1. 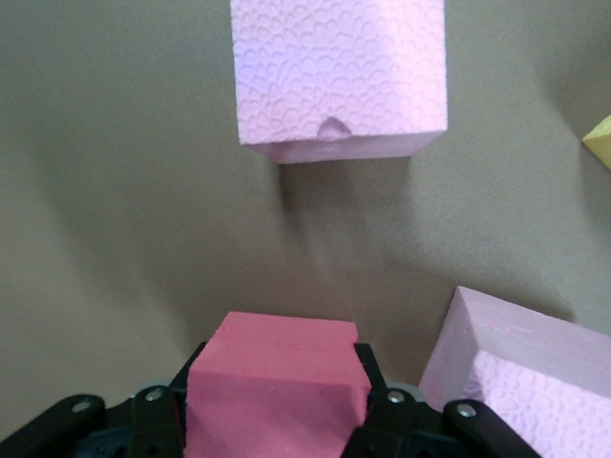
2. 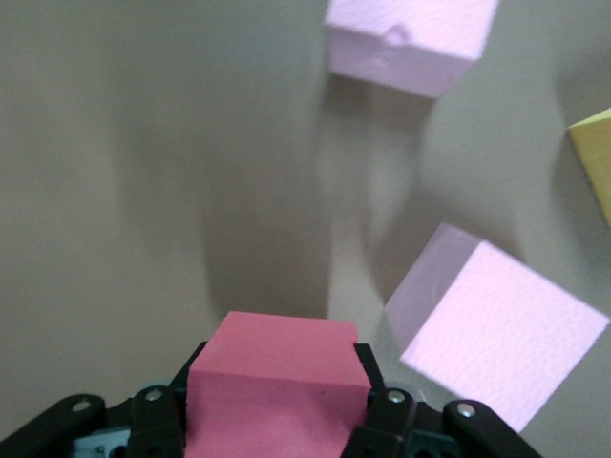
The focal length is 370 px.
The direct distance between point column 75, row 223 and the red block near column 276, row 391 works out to 18.6 centimetres.
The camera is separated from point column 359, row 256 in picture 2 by 21.4 centimetres.
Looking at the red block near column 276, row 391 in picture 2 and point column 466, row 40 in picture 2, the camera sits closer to the red block near column 276, row 391 in picture 2.
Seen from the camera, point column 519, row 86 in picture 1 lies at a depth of 15.5 centimetres.
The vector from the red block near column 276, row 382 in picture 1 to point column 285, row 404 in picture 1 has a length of 0.8 centimetres.
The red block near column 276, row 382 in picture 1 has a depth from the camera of 11.3 centimetres.
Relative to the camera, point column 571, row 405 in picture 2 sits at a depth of 21.3 centimetres.
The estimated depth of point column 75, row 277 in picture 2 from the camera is 23.4 centimetres.
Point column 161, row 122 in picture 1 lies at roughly 17.6 centimetres from the camera.
